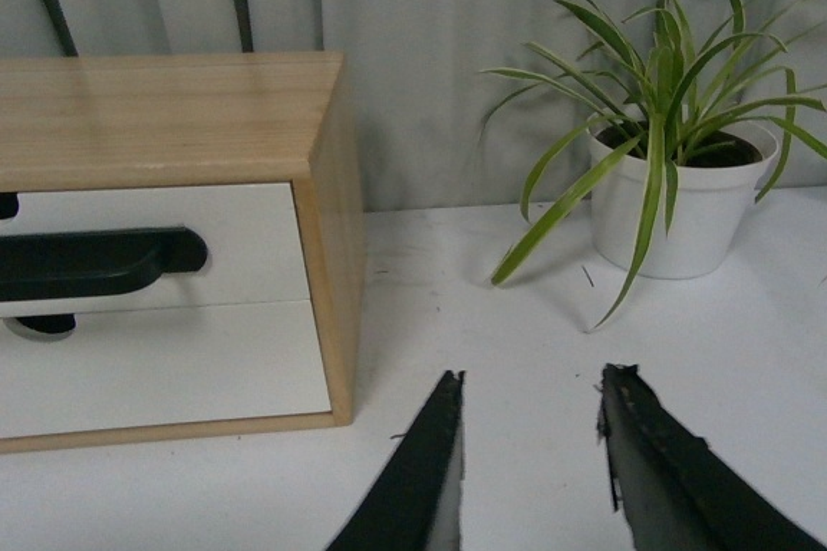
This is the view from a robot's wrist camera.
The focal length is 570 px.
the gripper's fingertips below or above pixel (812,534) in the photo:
above
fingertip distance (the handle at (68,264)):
29 cm
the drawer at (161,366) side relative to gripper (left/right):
left
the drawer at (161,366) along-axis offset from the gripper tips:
21 cm
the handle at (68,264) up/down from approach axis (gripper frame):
9 cm down
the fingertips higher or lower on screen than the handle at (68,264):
lower
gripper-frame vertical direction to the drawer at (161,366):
down
